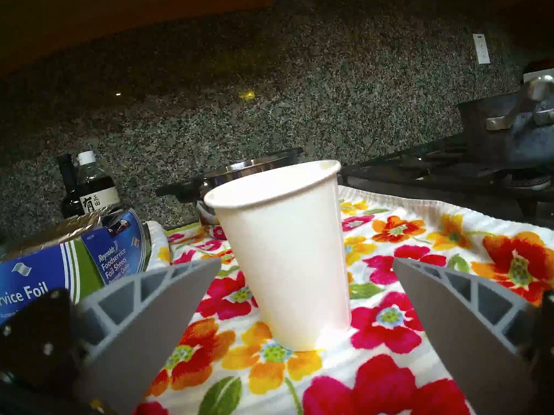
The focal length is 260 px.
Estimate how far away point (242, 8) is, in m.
0.571
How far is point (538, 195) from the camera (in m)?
0.234
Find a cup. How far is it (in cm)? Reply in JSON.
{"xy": [278, 216], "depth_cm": 12.8}
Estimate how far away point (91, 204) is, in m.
0.425
